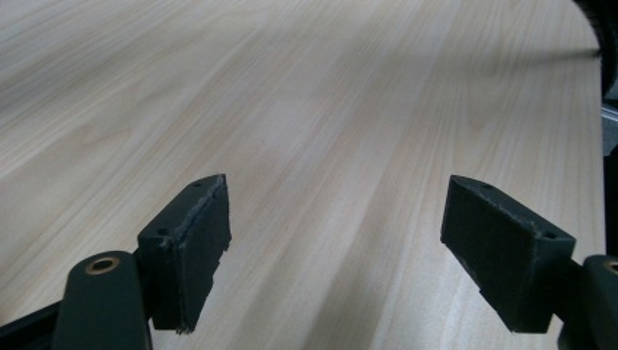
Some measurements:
the surface at x=588, y=76 distance to camera	21.3 cm
depth at the surface at x=582, y=69	21.8 cm
deeper object, the surface at x=489, y=311 vs the surface at x=370, y=153	The surface at x=370, y=153
d(the surface at x=120, y=164, the surface at x=489, y=311)	18.2 cm
the surface at x=588, y=76 distance from the surface at x=373, y=158	17.2 cm
more distant: the surface at x=360, y=29 or the surface at x=120, y=164	The surface at x=360, y=29
distance camera to the surface at x=373, y=158	16.8 cm
